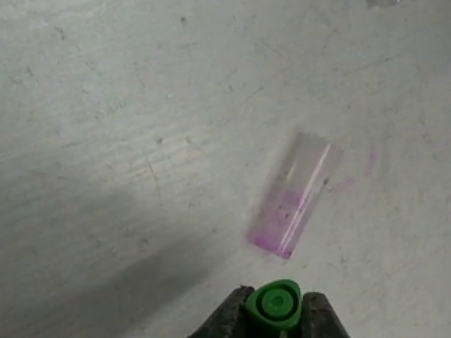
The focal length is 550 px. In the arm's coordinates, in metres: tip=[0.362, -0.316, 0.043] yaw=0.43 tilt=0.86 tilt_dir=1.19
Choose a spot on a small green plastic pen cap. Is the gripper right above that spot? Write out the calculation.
Small green plastic pen cap: pixel (272, 305)
Where the gripper would land: (224, 273)
Gap right in the image ≈ -0.015 m (as if seen from straight overhead; perspective puts the point's pixel right of the landing spot)
Gap up in the image ≈ 0.011 m (as if seen from straight overhead; perspective puts the point's pixel below the landing spot)
Image right, in the arm's axes = (cos(yaw), sin(yaw)) = (cos(0.43), sin(0.43)) = (0.909, 0.417)
Image up, in the arm's axes = (-sin(yaw), cos(yaw)) = (-0.417, 0.909)
Move = gap right × image right + gap up × image up = -0.015 × (0.909, 0.417) + 0.011 × (-0.417, 0.909) = (-0.018, 0.004) m
Goal = tip + move = (0.362, -0.316) + (-0.018, 0.004) = (0.344, -0.312) m
Distance to move = √((-0.018)² + 0.004²) = 0.018 m
Lined up (within 0.02 m)? 0.018 < 0.02, so yes
